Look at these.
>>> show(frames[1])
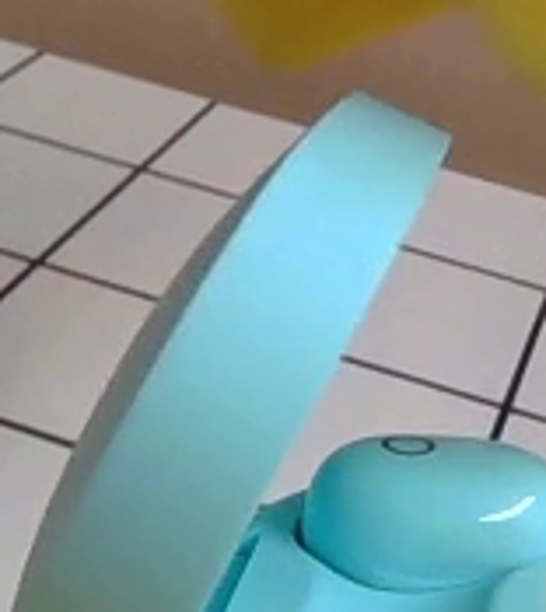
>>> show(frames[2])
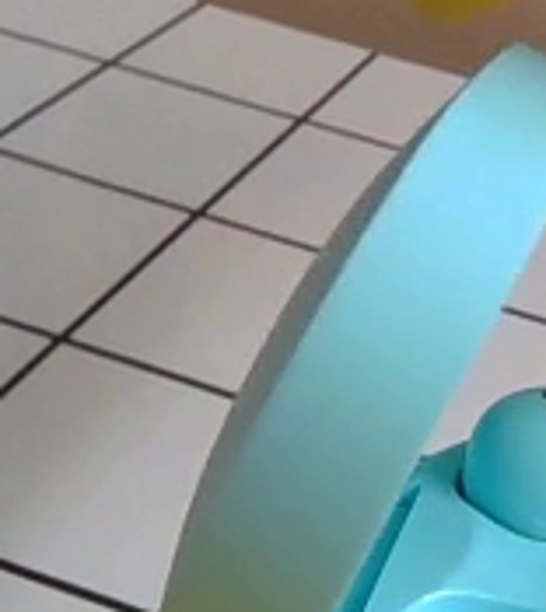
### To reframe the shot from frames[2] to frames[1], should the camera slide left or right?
right

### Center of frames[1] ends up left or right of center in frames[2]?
right

